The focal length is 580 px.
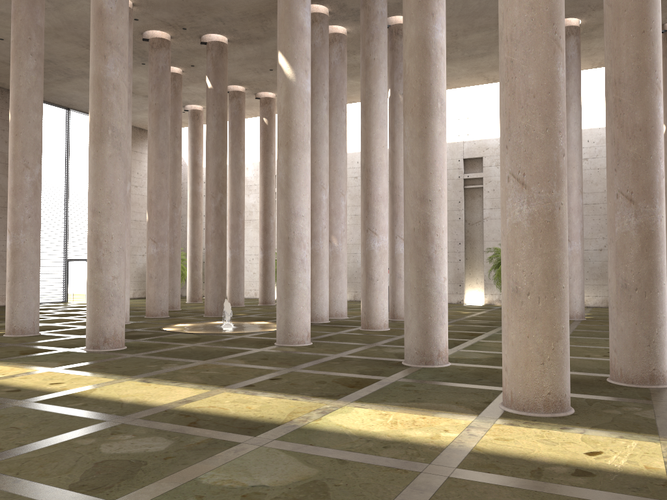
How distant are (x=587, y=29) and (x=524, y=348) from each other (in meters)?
18.3

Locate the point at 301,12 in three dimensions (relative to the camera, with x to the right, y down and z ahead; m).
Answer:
(-0.75, -5.54, 13.43)

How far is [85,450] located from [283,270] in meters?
7.95

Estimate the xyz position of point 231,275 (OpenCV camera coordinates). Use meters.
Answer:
(-4.82, 1.18, 27.29)

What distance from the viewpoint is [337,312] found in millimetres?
20490

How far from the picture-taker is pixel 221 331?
1636cm

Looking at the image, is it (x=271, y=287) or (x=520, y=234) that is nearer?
(x=520, y=234)

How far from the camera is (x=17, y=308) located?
15045 mm

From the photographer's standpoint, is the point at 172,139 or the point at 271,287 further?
the point at 271,287

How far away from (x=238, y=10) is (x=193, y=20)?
1.87 meters

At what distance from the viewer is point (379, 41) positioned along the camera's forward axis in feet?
54.8

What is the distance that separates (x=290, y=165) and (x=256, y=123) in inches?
906

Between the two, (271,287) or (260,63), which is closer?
(260,63)

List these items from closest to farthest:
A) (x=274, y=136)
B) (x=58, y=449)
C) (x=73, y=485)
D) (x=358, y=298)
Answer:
(x=73, y=485) → (x=58, y=449) → (x=274, y=136) → (x=358, y=298)

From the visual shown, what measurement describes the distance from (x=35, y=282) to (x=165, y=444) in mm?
11544

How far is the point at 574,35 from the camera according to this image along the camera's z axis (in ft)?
66.4

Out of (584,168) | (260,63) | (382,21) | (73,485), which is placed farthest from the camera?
(584,168)

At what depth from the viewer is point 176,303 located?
24.8 m

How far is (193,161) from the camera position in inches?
1208

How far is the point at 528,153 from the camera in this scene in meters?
6.96

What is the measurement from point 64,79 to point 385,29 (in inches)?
668

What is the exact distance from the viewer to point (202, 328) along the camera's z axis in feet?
56.1

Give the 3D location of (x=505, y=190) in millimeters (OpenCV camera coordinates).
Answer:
(2140, -743, 7203)
